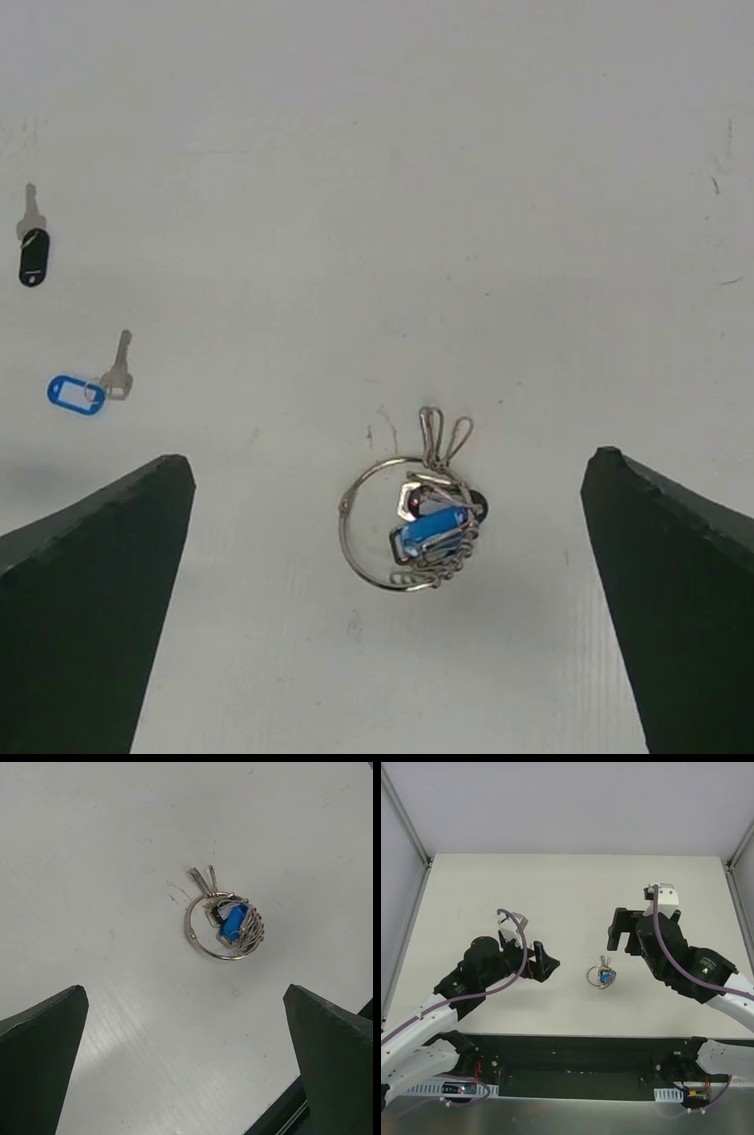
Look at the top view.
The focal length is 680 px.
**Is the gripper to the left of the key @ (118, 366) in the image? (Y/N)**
N

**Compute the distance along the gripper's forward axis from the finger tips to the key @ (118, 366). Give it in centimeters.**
23.8

